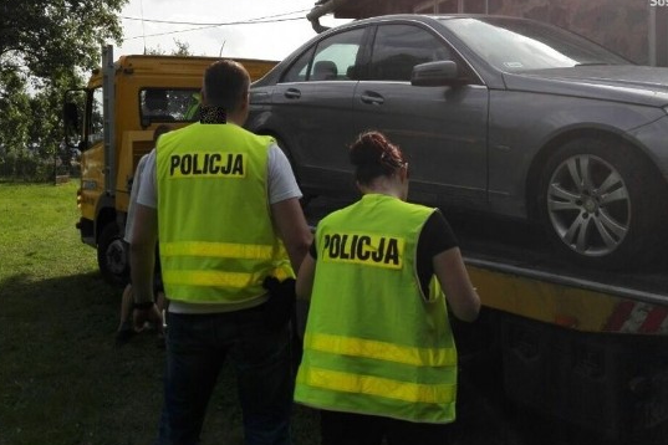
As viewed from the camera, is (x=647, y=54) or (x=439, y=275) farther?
(x=647, y=54)

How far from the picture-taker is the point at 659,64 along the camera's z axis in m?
8.02

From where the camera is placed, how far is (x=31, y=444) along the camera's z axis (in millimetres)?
4734

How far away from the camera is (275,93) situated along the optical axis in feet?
18.4

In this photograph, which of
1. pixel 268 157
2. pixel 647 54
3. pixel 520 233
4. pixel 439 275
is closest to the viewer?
pixel 439 275

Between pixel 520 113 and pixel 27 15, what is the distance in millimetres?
25617

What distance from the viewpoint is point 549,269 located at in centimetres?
337

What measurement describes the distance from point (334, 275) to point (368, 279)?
13cm

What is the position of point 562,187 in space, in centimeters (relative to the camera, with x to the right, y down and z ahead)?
(105, -16, 362)

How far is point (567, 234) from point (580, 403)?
2.42 feet

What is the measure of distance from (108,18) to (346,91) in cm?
2604

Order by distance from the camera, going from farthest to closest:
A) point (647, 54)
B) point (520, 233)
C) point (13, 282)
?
point (13, 282) > point (647, 54) > point (520, 233)

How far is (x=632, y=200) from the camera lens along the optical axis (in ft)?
10.8

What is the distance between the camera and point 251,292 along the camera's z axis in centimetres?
294

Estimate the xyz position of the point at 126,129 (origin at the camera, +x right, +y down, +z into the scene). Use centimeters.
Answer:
(-218, -97, 835)

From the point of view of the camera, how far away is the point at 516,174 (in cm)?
383

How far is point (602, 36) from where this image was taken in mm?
7961

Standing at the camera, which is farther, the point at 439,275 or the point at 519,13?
the point at 519,13

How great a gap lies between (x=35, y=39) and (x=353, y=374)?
26.9 m

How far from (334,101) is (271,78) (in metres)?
0.99

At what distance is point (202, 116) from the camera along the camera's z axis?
303 centimetres

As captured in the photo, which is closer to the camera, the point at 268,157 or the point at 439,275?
the point at 439,275

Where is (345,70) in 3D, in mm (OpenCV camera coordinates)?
(73, -992, 5157)
